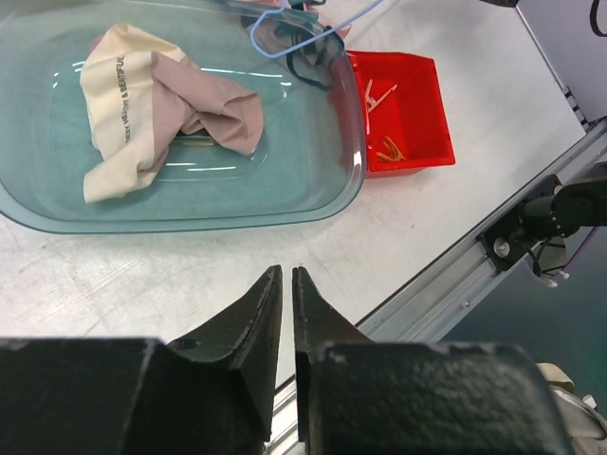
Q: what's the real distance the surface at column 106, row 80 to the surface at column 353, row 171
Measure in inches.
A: 11.2
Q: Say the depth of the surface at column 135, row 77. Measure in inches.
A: 15.8
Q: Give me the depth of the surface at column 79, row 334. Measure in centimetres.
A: 37.5
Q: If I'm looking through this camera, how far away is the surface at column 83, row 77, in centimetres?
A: 38.6
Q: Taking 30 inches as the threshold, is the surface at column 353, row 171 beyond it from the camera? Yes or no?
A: no
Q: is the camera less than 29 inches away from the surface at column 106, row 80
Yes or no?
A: yes
